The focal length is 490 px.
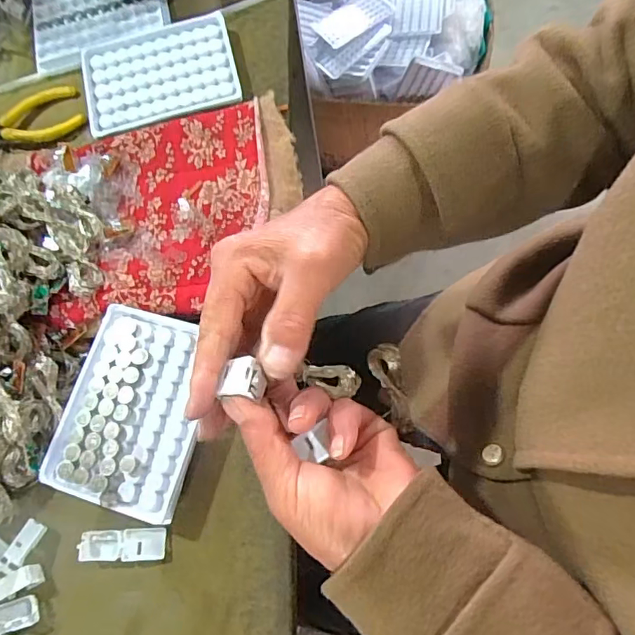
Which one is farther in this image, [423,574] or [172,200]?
[172,200]

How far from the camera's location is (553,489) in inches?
9.79

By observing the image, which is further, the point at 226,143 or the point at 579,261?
the point at 226,143

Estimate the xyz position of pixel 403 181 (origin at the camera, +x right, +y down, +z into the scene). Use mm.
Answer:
(47, -75, 273)

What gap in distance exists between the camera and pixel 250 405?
0.795ft

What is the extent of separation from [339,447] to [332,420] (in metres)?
0.02

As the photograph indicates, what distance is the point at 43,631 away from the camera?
1.005ft

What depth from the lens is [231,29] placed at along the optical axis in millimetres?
445

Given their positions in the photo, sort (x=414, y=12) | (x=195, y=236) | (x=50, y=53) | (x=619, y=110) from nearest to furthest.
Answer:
1. (x=619, y=110)
2. (x=195, y=236)
3. (x=50, y=53)
4. (x=414, y=12)

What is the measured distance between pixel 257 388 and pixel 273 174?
0.637 feet

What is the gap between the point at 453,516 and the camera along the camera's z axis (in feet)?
0.77

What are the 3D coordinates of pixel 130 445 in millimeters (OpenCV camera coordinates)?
(-124, 85, 320)

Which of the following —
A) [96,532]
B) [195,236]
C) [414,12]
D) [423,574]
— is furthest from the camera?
[414,12]

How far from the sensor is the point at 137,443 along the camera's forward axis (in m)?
0.32

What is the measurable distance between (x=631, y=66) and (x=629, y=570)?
25.1 centimetres

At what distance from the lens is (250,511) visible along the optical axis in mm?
324

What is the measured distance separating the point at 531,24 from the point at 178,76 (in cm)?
119.5

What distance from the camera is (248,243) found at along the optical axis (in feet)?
0.84

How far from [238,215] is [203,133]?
7.9cm

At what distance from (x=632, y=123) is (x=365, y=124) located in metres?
0.70

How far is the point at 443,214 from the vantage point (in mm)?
292

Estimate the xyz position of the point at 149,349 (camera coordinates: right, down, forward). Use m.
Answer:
(-0.118, 0.022, 0.340)

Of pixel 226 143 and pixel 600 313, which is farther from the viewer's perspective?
pixel 226 143
